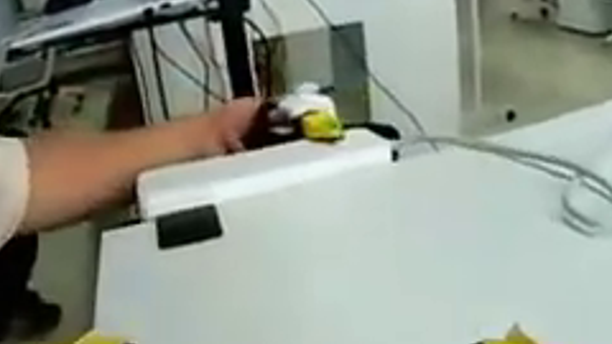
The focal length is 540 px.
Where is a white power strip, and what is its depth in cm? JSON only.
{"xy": [243, 174], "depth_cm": 45.6}
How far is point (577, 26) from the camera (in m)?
3.977
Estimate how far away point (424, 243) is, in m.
0.352
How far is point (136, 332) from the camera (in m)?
0.293
